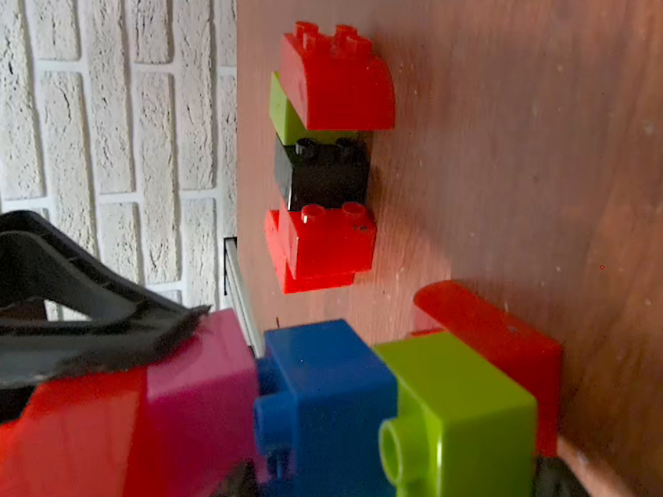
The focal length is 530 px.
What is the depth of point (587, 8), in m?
0.10
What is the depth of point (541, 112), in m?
0.11
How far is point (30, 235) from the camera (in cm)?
15.9
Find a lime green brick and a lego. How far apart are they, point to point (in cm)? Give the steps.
Lime green brick: pixel (457, 438), depth ≈ 8.7 cm
Lego: pixel (327, 383), depth ≈ 9.7 cm
Gap across the image ≈ 2.3 cm
Depth gap = 9.7 - 8.7 = 1.0 cm
Total distance = √(gap across the image² + depth gap²) = √(2.3² + 1.0²) = 2.5 cm
